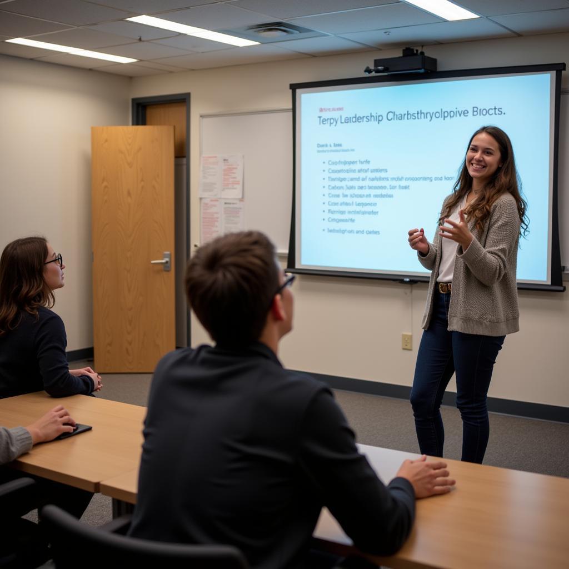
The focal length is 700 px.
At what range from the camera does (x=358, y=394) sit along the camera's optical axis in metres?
5.33

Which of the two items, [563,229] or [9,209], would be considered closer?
[563,229]

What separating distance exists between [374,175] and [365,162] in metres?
0.12

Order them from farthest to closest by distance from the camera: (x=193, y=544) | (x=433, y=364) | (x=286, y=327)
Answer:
(x=433, y=364)
(x=286, y=327)
(x=193, y=544)

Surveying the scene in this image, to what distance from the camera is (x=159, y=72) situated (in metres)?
6.22

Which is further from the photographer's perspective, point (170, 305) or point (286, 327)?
point (170, 305)

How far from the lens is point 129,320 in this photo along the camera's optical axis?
6141 millimetres

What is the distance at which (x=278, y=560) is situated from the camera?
48.3 inches

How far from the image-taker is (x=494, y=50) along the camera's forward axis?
4613 millimetres

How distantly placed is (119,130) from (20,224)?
1.15 metres

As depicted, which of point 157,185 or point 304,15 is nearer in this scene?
point 304,15

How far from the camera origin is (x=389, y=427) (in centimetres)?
449

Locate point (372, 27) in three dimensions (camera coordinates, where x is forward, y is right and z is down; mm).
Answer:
(4387, 548, -1600)

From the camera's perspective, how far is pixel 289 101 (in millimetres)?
5527

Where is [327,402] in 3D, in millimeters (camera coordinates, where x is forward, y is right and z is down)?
(1264, 76, 211)

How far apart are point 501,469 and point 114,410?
1.20 m

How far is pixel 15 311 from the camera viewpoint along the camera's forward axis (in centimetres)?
244

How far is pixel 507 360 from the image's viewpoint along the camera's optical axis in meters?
4.72

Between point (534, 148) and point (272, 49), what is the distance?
1.99m

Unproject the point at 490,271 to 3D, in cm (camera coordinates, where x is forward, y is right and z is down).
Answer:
(276, 81, -5)

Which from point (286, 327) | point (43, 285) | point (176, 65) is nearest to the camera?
point (286, 327)

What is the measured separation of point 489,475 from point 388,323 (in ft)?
11.5

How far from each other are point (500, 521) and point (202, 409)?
674 millimetres
